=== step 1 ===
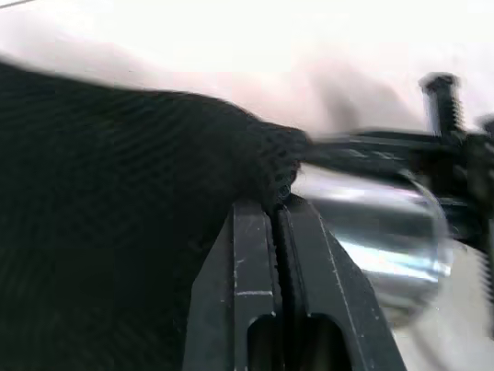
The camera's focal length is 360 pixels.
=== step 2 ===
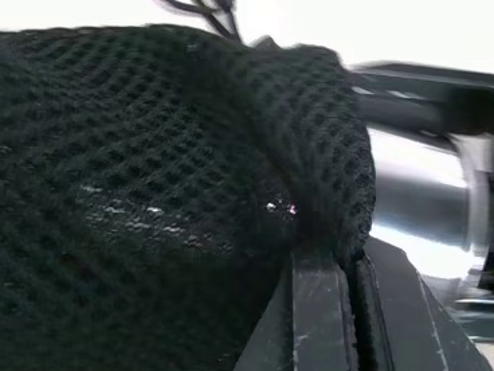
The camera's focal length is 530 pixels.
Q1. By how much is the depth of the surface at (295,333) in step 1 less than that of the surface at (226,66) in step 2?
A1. 0.046 m

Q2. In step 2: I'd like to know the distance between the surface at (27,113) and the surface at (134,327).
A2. about 0.042 m

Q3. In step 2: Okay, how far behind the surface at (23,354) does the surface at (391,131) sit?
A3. about 0.032 m

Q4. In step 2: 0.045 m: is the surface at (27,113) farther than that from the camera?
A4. yes

